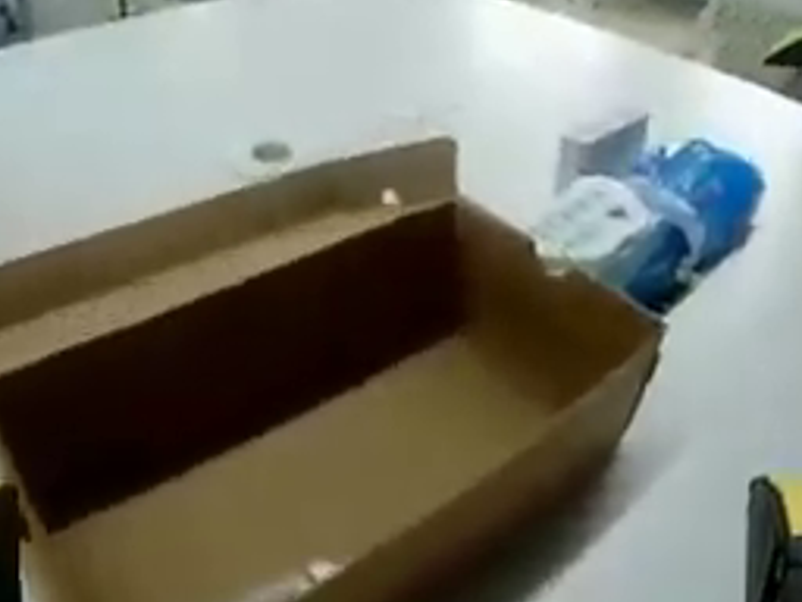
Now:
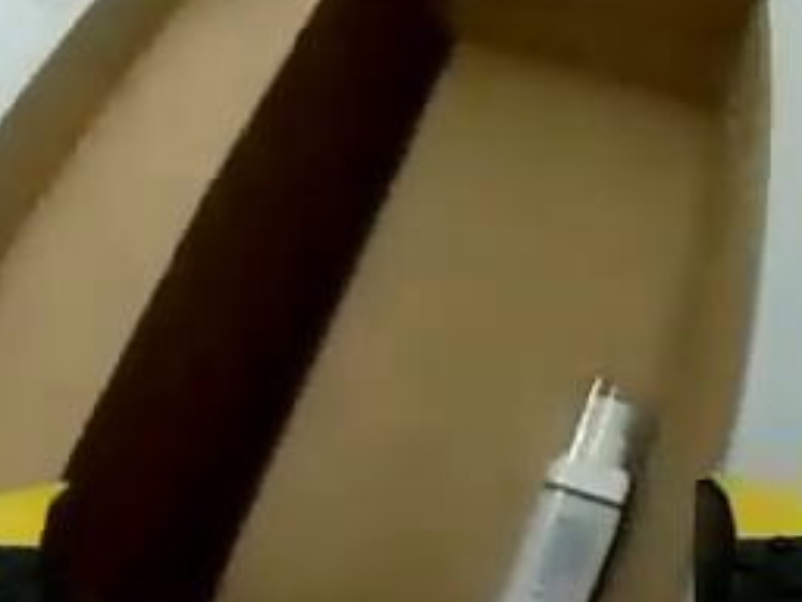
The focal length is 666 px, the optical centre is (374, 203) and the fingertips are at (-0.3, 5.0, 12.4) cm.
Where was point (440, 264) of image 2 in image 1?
[344, 440]
